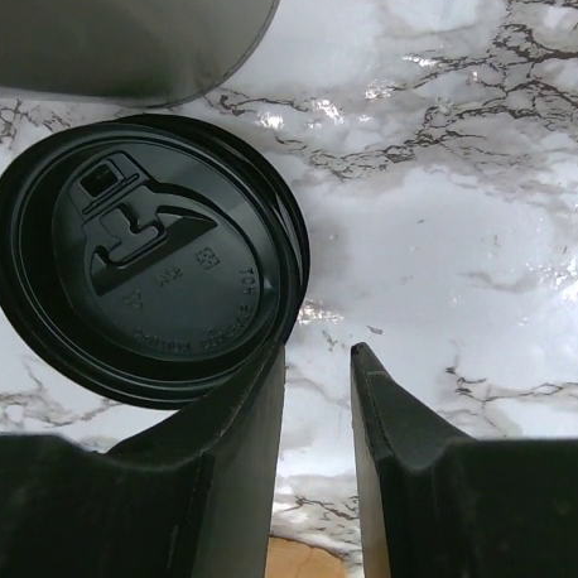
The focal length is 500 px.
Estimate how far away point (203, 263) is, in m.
0.16
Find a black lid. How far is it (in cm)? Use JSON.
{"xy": [148, 244], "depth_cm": 15.7}
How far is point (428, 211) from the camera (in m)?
0.17
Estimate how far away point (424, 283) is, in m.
0.18
